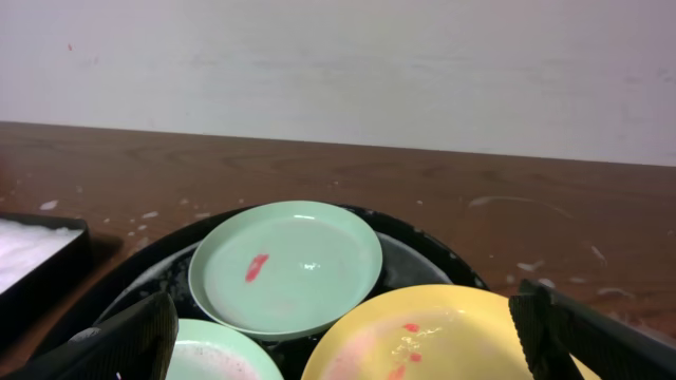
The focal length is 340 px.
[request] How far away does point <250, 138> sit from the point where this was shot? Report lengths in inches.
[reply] About 26.2 inches.
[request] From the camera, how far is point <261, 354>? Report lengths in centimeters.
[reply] About 25.1 centimeters.
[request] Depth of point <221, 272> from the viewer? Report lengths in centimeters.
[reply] About 34.0 centimeters.
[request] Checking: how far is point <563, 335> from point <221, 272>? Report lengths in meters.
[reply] About 0.316 meters.
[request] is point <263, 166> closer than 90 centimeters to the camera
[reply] Yes.
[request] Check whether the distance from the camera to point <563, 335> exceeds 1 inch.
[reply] Yes.
